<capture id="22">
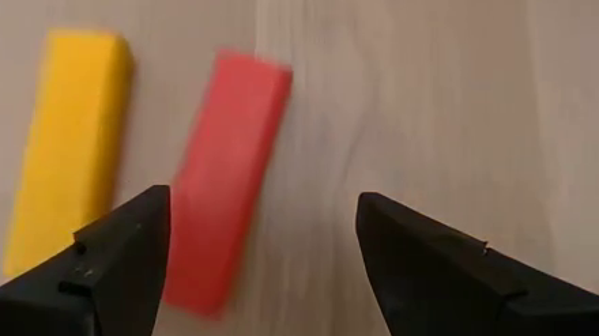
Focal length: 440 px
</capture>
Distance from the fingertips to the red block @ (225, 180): 22 millimetres.
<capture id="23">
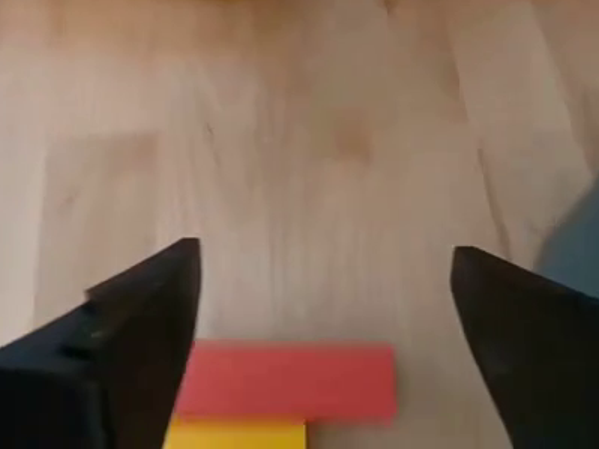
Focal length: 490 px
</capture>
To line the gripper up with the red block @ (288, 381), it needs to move 12 millimetres left.
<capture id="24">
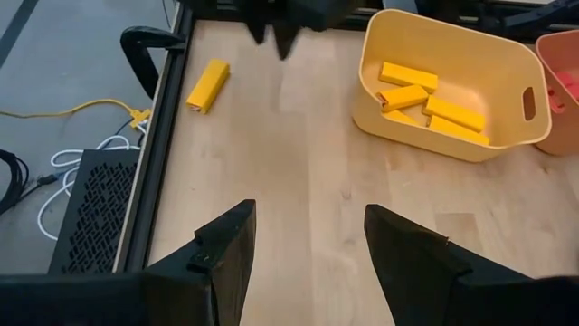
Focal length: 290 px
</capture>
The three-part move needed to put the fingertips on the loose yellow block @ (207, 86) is 114 millimetres left, 25 millimetres up and 270 millimetres forward.
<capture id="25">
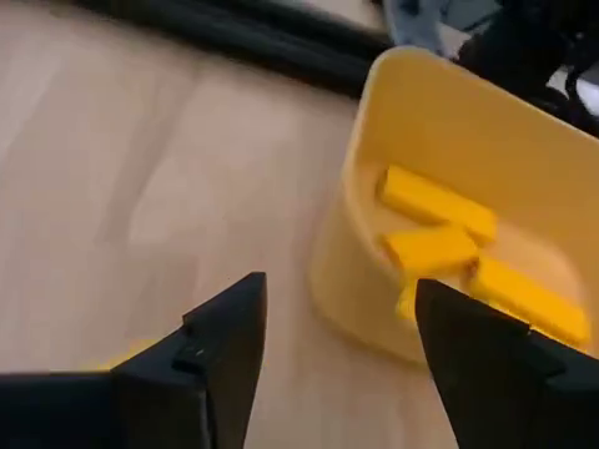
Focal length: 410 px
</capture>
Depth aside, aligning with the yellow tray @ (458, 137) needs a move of 83 millimetres right and 22 millimetres up.
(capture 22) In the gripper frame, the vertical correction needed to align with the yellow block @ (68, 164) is 5 millimetres up.
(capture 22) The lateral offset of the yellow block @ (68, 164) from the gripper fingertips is 58 millimetres left.
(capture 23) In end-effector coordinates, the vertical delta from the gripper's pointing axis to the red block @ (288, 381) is 66 millimetres down.
